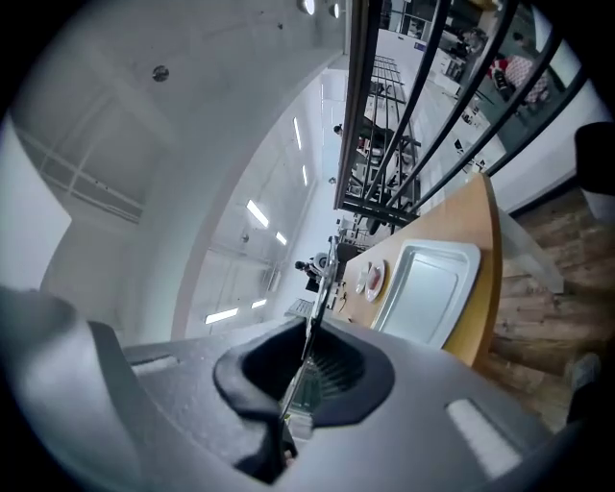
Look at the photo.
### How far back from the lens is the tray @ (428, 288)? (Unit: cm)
21.9 cm.

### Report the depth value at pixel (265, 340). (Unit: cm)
6.6 cm.

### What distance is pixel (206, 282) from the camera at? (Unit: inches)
115.6 in.

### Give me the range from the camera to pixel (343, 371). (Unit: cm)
6.8 cm.

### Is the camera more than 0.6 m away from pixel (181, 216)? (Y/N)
Y.

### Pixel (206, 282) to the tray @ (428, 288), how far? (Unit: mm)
3846 mm.

